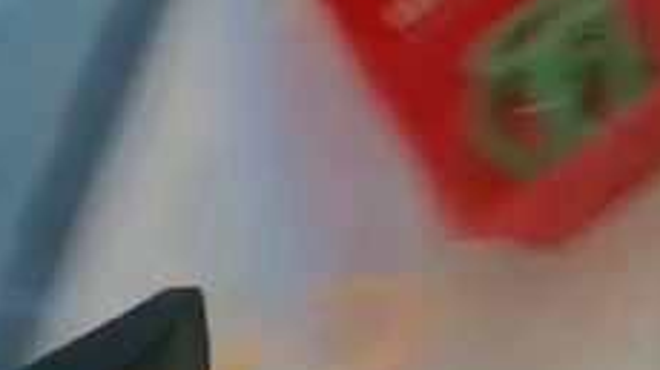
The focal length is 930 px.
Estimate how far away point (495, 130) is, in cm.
34.6
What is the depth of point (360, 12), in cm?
37.5
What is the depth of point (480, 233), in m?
0.291
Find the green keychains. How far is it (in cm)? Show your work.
Pixel: (558, 84)
Edge pixels: (471, 136), (631, 15)
Size in the image = sqrt((631 - 471)**2 + (136 - 15)**2) = 201 px
Physical size ~ 7.3 cm
Depth = focal length * physical size / size in the image = 930 * 7.3 / 201 = 33.8 cm
